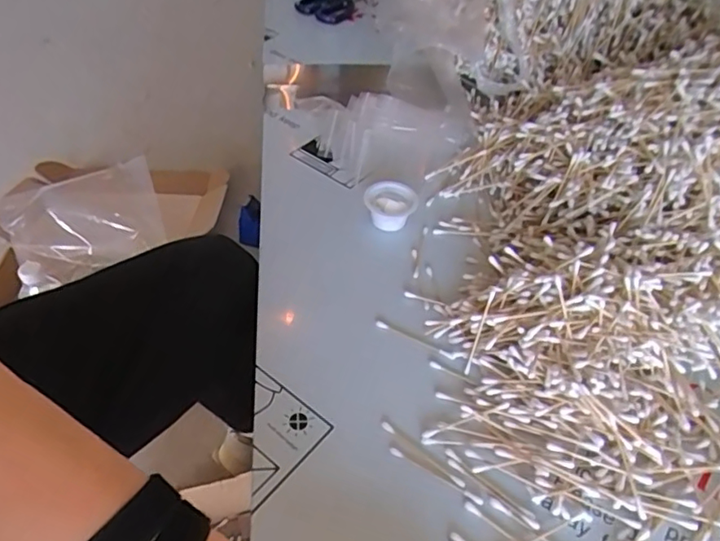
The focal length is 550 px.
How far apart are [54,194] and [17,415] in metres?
0.914

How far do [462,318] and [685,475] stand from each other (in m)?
0.197

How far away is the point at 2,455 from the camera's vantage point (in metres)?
0.240

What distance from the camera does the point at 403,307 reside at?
500mm

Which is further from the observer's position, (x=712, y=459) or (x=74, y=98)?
(x=74, y=98)

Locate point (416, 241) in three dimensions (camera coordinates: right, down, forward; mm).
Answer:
(57, -29, 557)

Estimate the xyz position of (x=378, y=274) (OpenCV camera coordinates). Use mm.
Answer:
(18, 4, 536)

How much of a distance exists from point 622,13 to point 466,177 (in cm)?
26.4

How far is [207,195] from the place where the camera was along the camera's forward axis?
1.254 metres

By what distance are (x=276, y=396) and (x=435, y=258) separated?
0.209 metres

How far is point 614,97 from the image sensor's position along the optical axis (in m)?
0.509

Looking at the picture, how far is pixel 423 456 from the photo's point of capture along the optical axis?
1.334ft

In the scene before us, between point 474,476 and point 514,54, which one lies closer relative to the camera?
point 474,476

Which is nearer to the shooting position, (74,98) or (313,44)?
(313,44)

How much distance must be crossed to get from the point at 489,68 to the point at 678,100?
0.917 feet

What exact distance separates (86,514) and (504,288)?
336 millimetres

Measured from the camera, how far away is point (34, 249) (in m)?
1.030

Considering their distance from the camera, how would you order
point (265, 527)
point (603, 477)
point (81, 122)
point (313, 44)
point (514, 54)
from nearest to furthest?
point (265, 527), point (603, 477), point (514, 54), point (313, 44), point (81, 122)

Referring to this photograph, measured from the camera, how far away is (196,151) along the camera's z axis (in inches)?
55.15

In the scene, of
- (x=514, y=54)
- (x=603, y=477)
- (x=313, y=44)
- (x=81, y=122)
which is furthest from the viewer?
(x=81, y=122)

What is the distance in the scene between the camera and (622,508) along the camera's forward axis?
38.0cm

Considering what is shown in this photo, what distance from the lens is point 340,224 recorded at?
0.607 metres

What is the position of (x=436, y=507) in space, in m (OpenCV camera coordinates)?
(0.053, 0.163, 0.382)
